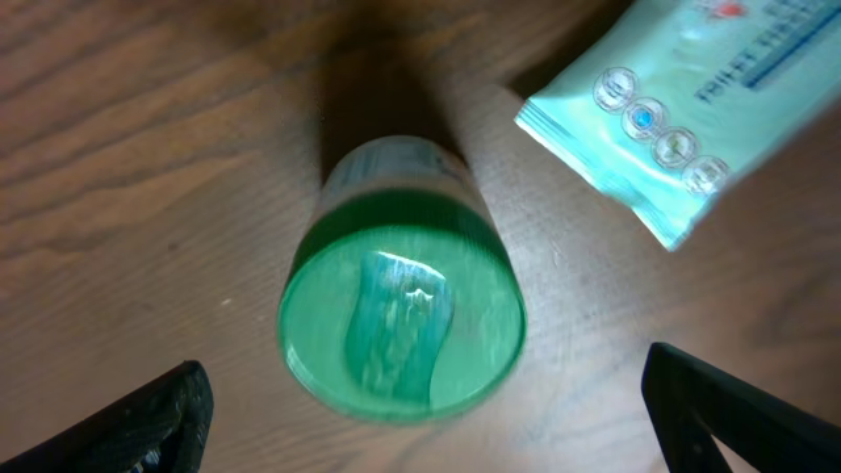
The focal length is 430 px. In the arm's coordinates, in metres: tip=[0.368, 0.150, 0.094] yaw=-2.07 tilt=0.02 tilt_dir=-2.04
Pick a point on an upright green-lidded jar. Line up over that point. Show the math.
Upright green-lidded jar: pixel (400, 308)
Where the gripper would land: (415, 341)
Offset right in the picture ≈ -0.004 m
Offset up in the picture ≈ 0.011 m
Picture right, in the arm's axes = (cos(yaw), sin(yaw)) = (cos(-2.07), sin(-2.07)) = (-0.479, -0.878)
Picture up, in the arm's axes = (-sin(yaw), cos(yaw)) = (0.878, -0.479)
Move = offset right × picture right + offset up × picture up = -0.004 × (-0.479, -0.878) + 0.011 × (0.878, -0.479) = (0.012, -0.002) m
Goal = tip + move = (0.368, 0.150) + (0.012, -0.002) = (0.380, 0.148) m
Length of the move = √(0.012² + (-0.002)²) = 0.012 m
Lined up to begin with (within 0.02 m)? 0.012 < 0.02, so yes
